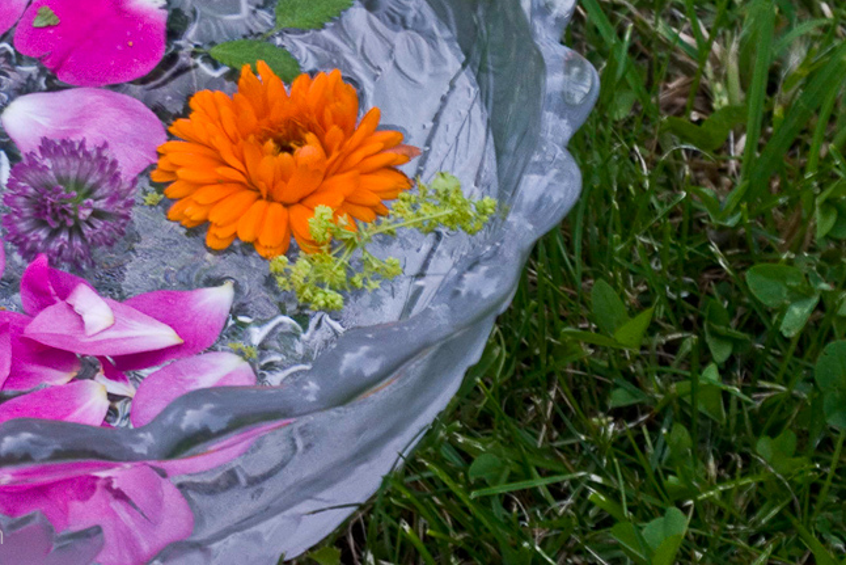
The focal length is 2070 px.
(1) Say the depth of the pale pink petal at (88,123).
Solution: approximately 0.479 m
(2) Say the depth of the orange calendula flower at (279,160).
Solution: approximately 0.448 m
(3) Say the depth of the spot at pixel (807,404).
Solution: approximately 0.453 m
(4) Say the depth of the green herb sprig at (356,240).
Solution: approximately 0.451 m
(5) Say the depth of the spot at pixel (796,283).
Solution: approximately 0.465 m
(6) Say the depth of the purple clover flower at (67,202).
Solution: approximately 0.464 m
